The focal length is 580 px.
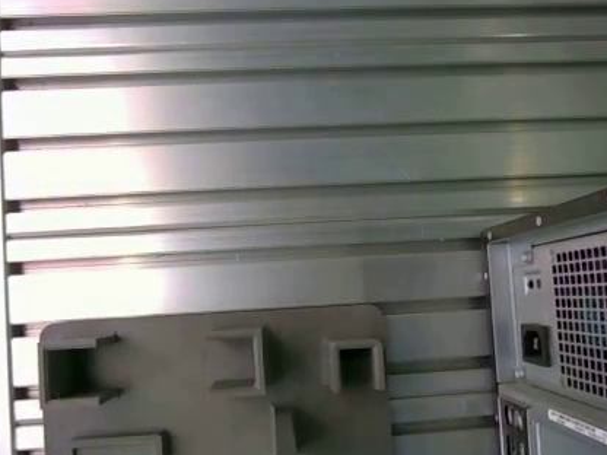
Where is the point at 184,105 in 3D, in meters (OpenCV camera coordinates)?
(-0.078, -0.079, 0.389)

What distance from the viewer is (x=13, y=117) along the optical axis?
38.3 cm

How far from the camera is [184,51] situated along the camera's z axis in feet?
1.291

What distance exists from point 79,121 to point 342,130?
0.563 feet

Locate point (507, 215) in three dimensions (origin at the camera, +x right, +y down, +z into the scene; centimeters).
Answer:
(13.8, -0.8, 39.0)

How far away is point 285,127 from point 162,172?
8.6cm

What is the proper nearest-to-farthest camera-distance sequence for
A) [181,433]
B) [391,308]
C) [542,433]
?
[542,433] < [181,433] < [391,308]

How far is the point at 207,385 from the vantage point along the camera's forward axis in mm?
360

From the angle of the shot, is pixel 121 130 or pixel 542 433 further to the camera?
pixel 121 130

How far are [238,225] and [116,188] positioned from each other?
8.2 centimetres

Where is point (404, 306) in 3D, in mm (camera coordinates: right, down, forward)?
(68, 53, 380)

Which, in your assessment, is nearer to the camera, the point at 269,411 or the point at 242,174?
the point at 269,411

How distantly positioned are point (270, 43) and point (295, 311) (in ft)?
0.590

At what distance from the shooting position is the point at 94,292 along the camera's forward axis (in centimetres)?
37.0

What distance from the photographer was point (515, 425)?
1.109ft

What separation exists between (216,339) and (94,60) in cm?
19.9

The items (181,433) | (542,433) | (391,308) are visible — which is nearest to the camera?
(542,433)

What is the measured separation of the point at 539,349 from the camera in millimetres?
337

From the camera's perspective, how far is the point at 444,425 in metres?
0.372

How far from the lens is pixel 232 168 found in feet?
1.263

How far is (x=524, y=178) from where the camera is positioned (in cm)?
39.4

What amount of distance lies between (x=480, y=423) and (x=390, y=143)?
0.197 meters

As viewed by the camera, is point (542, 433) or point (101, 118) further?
point (101, 118)
